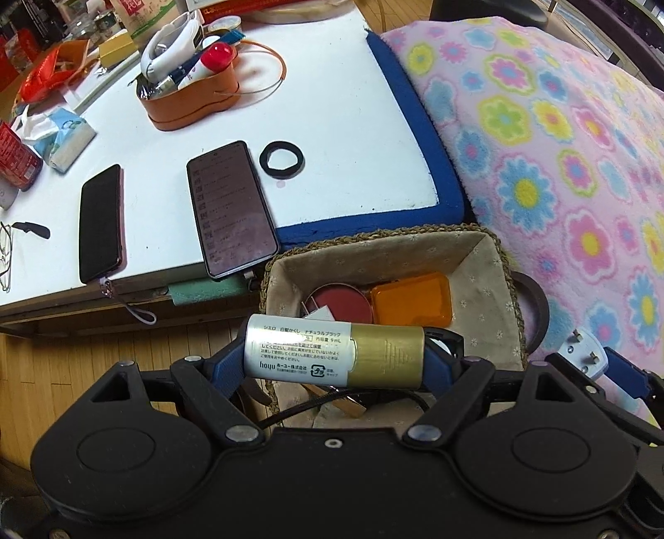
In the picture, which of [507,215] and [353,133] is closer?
[507,215]

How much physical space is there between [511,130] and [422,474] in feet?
1.12

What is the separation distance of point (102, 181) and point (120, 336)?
385 mm

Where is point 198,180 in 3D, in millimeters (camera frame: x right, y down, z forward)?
(-154, -102, 316)

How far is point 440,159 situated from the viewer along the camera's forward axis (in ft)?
1.10

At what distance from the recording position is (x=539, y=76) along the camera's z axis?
277 mm

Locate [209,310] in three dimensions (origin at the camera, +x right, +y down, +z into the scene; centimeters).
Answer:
(-24.0, 7.7, 55.7)

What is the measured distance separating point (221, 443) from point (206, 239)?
10.50 inches

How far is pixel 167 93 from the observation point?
31.3 centimetres

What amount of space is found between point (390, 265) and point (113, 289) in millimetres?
329

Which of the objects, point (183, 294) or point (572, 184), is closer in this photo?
point (572, 184)

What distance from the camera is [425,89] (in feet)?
1.15

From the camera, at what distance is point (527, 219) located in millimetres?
256

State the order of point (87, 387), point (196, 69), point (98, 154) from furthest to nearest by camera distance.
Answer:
point (87, 387) → point (98, 154) → point (196, 69)

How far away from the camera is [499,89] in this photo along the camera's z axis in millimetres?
285

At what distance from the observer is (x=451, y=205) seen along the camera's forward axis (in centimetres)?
31.7

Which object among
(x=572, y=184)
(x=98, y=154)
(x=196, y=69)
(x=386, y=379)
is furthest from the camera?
(x=98, y=154)

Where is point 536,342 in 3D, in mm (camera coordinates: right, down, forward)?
(190, 68, 243)

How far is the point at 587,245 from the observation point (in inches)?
8.67

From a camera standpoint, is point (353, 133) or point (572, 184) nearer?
point (572, 184)

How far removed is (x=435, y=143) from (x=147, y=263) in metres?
0.37

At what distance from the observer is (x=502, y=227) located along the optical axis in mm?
282

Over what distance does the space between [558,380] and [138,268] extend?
0.37 m
